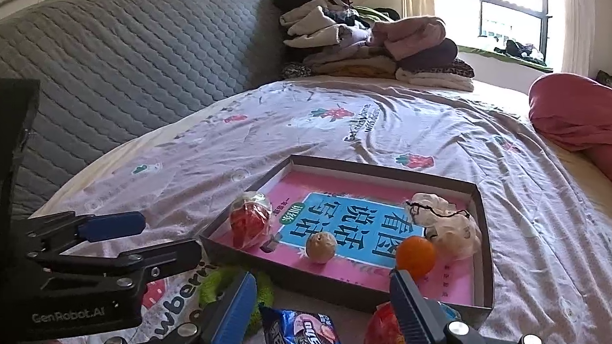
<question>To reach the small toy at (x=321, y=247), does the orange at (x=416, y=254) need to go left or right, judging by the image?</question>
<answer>Left</answer>
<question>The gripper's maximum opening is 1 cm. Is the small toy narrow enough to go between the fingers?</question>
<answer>No</answer>
